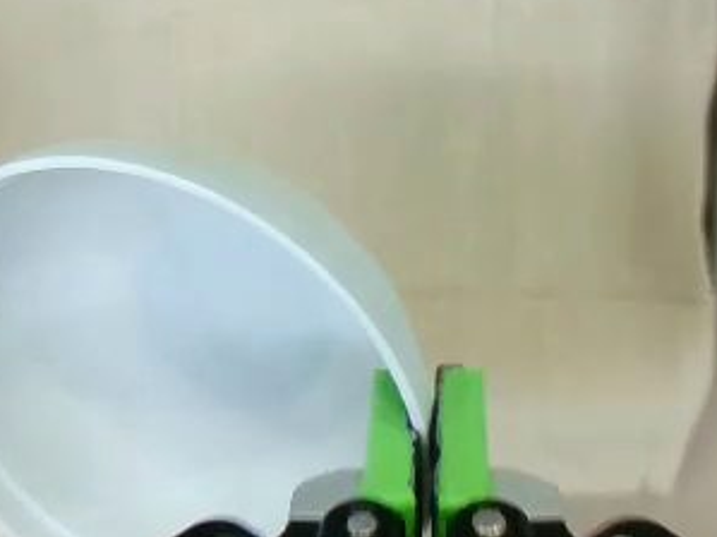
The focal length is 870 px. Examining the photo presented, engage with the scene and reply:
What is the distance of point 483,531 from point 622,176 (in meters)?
0.210

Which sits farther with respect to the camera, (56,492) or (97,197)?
(56,492)

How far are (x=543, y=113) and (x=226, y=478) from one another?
17.6 cm

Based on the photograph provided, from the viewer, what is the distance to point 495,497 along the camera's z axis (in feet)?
0.388

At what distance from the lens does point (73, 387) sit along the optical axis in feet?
0.586

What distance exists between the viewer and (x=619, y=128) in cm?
28.8

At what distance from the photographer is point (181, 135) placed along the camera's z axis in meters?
0.331

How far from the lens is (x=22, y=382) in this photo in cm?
17.6

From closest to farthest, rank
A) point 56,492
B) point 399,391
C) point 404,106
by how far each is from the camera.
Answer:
point 399,391 → point 56,492 → point 404,106

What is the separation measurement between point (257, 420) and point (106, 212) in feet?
0.176

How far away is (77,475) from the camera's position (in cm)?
18.1

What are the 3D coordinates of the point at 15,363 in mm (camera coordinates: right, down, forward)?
(-72, 21, 174)

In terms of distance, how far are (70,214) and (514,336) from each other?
19.2 centimetres

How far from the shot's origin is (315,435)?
6.99 inches

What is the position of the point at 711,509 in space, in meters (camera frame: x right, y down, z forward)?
(0.144, 0.102, 0.332)

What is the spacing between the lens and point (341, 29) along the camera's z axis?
305mm

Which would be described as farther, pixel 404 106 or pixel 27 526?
pixel 404 106

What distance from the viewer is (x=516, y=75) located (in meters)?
0.295

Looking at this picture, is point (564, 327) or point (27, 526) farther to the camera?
point (564, 327)

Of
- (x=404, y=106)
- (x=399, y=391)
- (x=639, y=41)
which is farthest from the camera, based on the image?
(x=404, y=106)

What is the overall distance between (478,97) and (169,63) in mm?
120

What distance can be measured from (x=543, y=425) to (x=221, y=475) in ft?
0.561

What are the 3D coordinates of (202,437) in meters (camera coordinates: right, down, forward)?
(-0.033, 0.036, 0.183)
